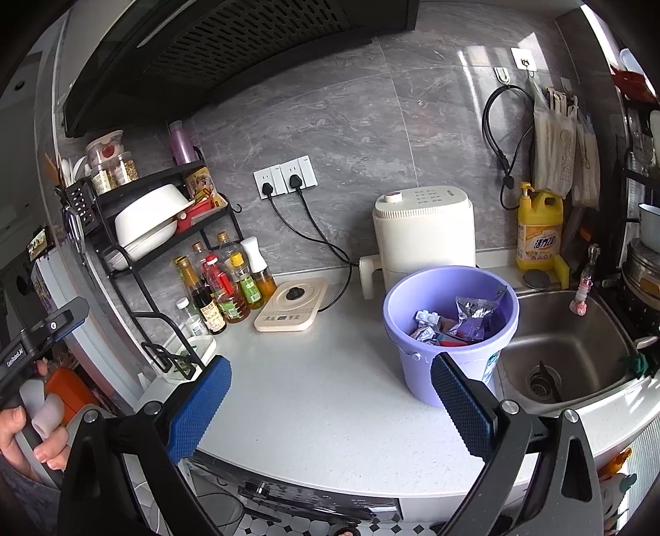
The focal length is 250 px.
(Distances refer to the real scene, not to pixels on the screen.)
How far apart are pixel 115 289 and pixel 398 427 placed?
68.9 cm

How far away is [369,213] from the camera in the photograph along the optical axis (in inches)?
25.72

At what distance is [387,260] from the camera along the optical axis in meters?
0.482

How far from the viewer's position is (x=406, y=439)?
0.314 metres

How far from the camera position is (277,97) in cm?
52.8

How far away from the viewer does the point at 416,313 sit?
1.362 ft

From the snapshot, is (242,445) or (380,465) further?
(242,445)

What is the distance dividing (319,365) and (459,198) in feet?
1.396

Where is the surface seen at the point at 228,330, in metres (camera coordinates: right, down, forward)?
(-0.303, 0.143, 0.707)

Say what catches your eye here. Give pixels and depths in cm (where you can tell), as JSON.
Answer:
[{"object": "cream air fryer", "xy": [421, 243], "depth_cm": 42.5}, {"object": "flat cream appliance", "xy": [291, 311], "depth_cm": 65.8}, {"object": "black dish rack", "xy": [180, 238], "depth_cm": 52.1}, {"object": "white counter", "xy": [322, 396], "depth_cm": 43.2}, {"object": "steel sink", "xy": [569, 355]}, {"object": "purple bucket", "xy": [450, 330], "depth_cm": 35.8}]

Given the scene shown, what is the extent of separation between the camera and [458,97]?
428mm

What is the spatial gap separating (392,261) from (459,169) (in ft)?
1.055

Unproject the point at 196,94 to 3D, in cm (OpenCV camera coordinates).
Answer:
(-36.6, -51.3, 47.7)

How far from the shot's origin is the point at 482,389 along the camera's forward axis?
0.072m

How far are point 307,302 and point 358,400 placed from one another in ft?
1.081

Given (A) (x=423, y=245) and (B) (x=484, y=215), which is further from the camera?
(B) (x=484, y=215)

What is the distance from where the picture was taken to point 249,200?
2.325ft

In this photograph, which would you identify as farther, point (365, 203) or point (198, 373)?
point (365, 203)
